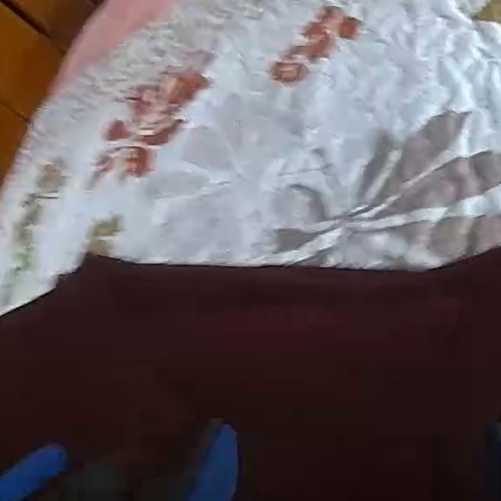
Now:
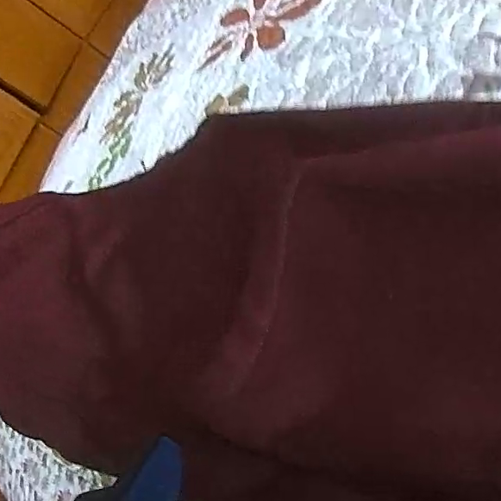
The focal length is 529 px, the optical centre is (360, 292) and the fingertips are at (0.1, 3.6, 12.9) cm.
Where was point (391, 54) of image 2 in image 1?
[224, 200]
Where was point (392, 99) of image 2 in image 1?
[220, 253]
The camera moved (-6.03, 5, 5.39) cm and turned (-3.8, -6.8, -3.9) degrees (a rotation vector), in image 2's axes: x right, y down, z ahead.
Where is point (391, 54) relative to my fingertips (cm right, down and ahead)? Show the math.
Match in image 1: (224, 200)
Lens distortion: too large to triangulate
Estimated depth ≈ 28.2 cm
Right of the camera ≈ 1.8 cm
Down from the camera ≈ -13.6 cm
From the fingertips = (right, down, depth) − fingertips = (1.8, -13.6, 28.2) − (0.1, 3.6, 12.9) = (1.7, -17.2, 15.3) cm
Between the fingers? no
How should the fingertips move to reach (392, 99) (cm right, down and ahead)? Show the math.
Match in image 1: (220, 253)
Lens distortion: small
With the camera's turn undone = (220, 253) rotated by (3.8, 6.8, 3.9) degrees = (289, 212)
Parallax in y = 212 − 99 = 113 px
Pixels from centre = 212 − 292 = -80 px
Depth = (focal length × move down − pixels from centre × move ahead) ÷ parallax = (529 × 5 − (-80) × 5.39) ÷ 113 = (2645 − (-431.2)) ÷ 113 = 3076.2 ÷ 113 = 27.2 cm
Right of the camera ≈ 1.8 cm
Down from the camera ≈ -10.4 cm
From the fingertips = (right, down, depth) − fingertips = (1.8, -10.4, 27.2) − (0.1, 3.6, 12.9) = (1.7, -14.0, 14.3) cm
Between the fingers? no
